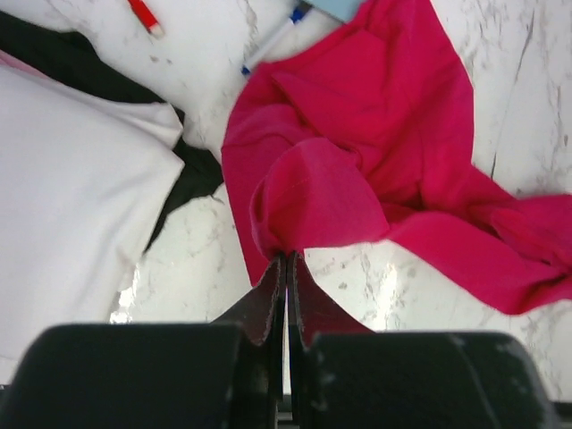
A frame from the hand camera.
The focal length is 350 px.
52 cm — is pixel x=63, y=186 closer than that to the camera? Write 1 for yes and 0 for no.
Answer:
1
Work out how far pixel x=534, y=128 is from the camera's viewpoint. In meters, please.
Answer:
0.455 m.
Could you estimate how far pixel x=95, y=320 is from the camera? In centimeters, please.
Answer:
28.3 cm.
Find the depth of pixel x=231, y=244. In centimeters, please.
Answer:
36.7 cm.
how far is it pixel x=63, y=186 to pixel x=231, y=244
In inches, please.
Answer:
6.4 in.
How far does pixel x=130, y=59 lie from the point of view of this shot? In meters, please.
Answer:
0.315 m.
